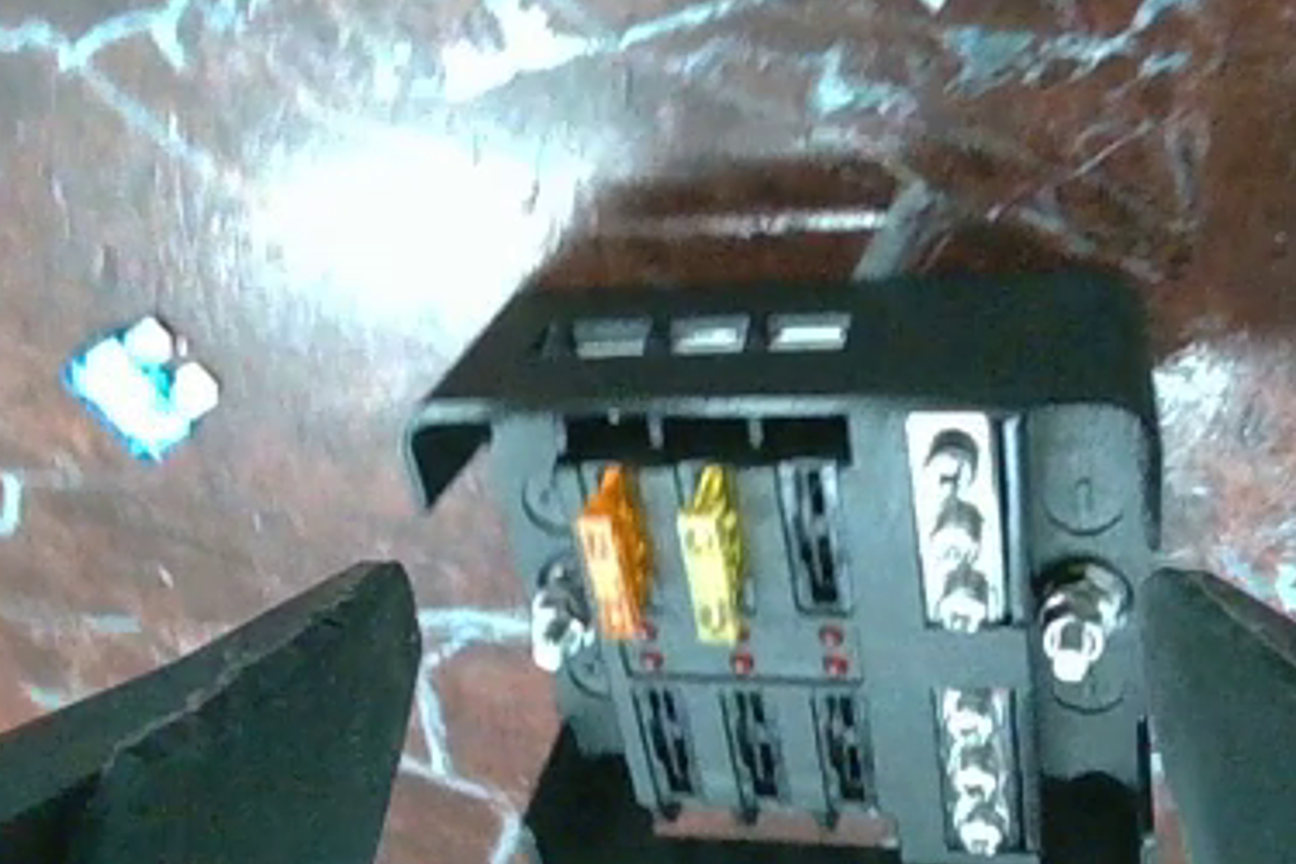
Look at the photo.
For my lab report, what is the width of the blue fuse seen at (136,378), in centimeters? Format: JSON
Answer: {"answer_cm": 1.8}
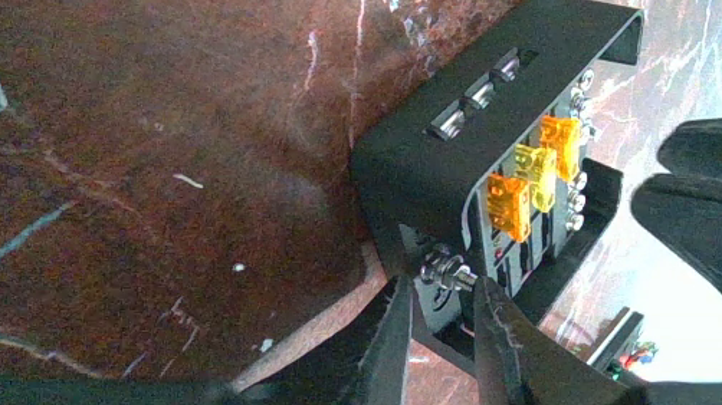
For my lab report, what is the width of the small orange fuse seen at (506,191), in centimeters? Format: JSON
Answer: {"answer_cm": 1.0}
